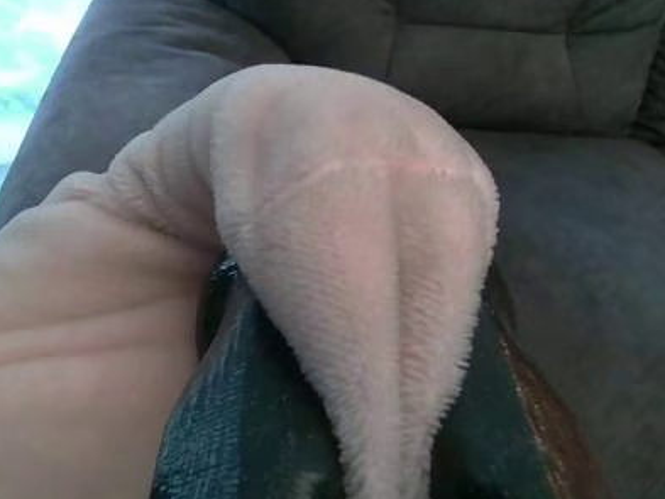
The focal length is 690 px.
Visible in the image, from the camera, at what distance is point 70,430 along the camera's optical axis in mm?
101

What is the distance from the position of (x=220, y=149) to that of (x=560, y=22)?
87.1 cm

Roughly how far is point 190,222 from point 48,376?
0.106ft

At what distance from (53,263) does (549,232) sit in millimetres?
632

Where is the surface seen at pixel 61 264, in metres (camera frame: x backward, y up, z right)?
(-0.112, -0.002, -0.045)

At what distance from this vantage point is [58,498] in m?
0.096

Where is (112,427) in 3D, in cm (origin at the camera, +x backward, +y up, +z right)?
(-10.2, -2.7, -3.3)

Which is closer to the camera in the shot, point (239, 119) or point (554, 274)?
point (239, 119)

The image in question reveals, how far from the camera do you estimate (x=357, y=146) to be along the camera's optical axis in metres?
0.066

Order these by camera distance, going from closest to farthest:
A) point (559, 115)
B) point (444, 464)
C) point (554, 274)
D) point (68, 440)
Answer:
point (444, 464) → point (68, 440) → point (554, 274) → point (559, 115)

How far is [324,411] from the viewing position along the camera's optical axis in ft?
0.197

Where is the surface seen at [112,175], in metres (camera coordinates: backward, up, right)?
(-0.116, 0.013, -0.038)

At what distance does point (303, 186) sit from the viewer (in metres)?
0.063

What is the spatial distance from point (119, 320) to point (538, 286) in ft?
1.813

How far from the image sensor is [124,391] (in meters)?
0.105

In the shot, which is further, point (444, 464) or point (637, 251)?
point (637, 251)

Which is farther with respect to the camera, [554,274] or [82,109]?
[554,274]

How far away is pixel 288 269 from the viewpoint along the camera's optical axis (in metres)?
0.062

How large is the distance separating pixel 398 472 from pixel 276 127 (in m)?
0.037

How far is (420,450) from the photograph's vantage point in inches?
2.32

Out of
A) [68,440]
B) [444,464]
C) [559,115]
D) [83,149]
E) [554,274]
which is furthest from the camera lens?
[559,115]

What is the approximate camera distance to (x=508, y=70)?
84.6 cm

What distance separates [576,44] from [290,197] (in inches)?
35.44
